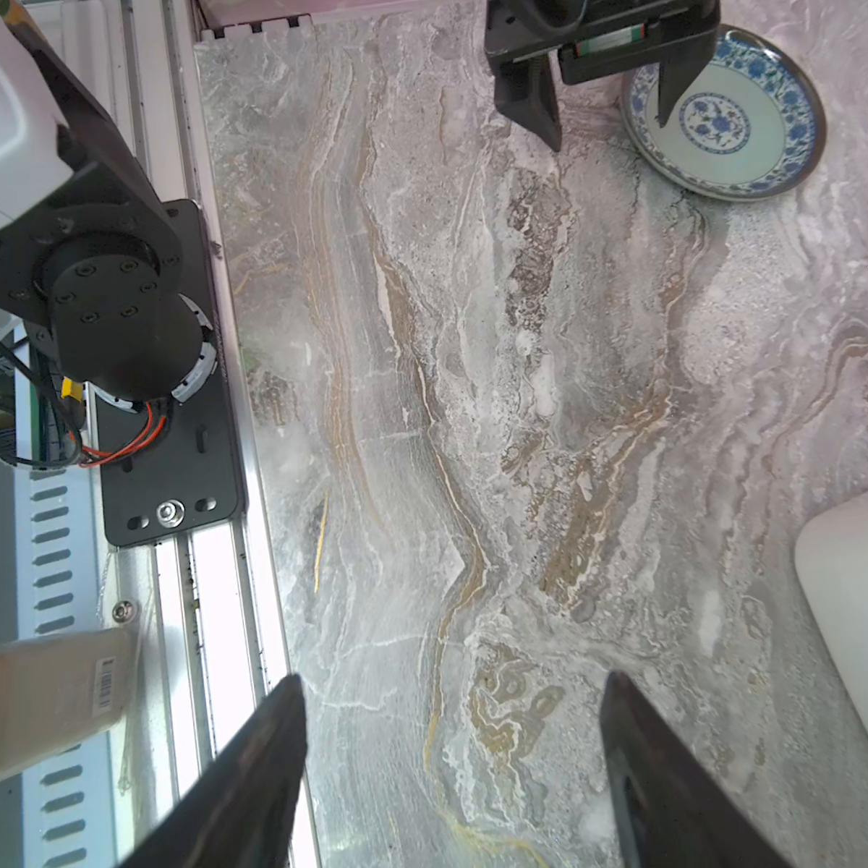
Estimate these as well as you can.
Operator: In gripper-forward terms, how far away is the blue-patterned plate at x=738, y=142 from the tips (mm)?
Robot: 347mm
Operator: How far must I translate sideways so my jaws align with the blue-patterned plate (mm)?
Robot: 218mm right
